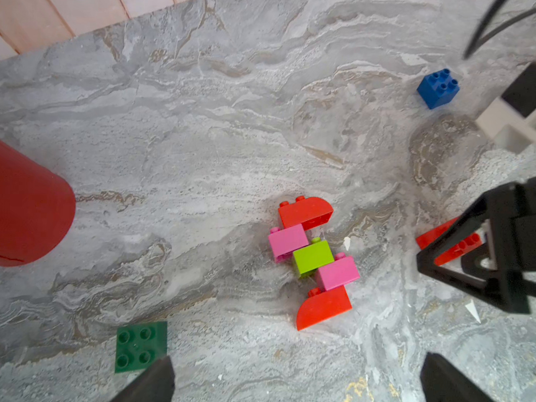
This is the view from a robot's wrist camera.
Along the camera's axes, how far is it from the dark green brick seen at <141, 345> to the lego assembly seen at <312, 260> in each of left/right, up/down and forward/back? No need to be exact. Right 0.13 metres / up 0.06 metres / forward 0.02 metres
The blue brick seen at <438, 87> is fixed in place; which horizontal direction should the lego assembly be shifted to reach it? Right
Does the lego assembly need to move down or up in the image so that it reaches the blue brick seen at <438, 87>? Up
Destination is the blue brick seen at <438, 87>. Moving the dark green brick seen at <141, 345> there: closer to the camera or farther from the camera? Farther
